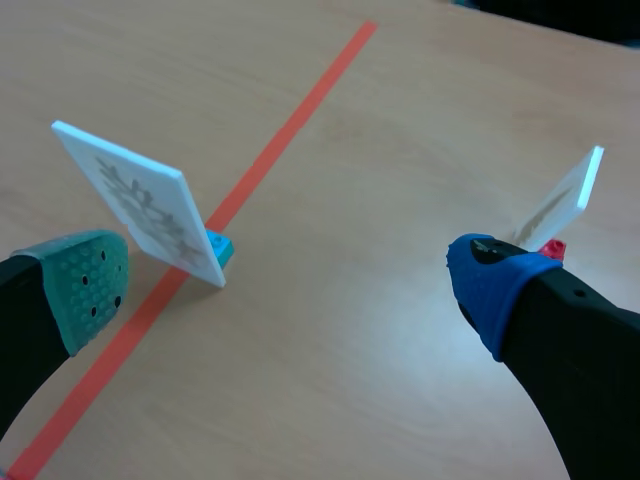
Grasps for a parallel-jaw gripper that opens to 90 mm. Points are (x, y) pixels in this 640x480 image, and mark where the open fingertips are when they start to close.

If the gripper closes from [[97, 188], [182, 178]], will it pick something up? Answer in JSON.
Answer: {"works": false, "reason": "slips"}

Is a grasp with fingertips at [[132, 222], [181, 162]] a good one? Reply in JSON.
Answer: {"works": true}

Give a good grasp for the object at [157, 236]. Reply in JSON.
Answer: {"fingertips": [[113, 215], [142, 145]]}

